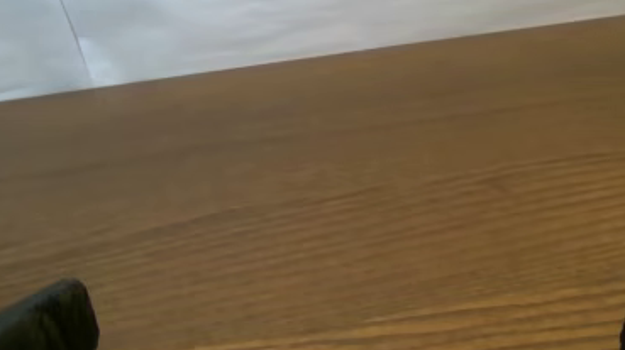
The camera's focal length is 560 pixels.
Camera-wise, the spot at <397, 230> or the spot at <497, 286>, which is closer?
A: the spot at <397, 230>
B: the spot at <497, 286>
B
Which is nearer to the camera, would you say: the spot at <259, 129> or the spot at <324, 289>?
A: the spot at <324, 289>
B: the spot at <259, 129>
A
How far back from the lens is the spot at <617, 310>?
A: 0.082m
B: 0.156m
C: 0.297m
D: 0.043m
C
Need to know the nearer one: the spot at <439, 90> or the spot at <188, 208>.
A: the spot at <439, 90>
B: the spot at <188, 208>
B
